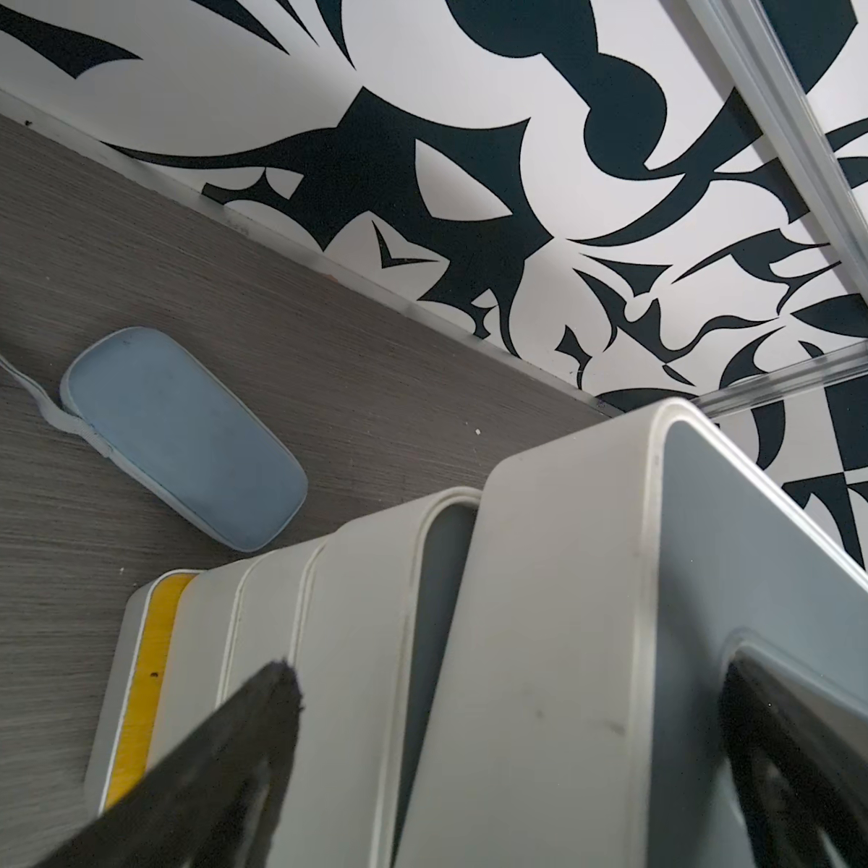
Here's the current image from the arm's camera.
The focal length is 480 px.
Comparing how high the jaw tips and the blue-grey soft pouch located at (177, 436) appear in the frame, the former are lower.
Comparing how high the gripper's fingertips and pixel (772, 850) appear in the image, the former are higher.
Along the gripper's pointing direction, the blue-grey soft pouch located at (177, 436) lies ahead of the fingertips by 10 inches.
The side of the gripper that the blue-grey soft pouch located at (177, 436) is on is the left.
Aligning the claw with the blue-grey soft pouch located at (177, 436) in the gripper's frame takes 9 inches to the left and 3 inches down.
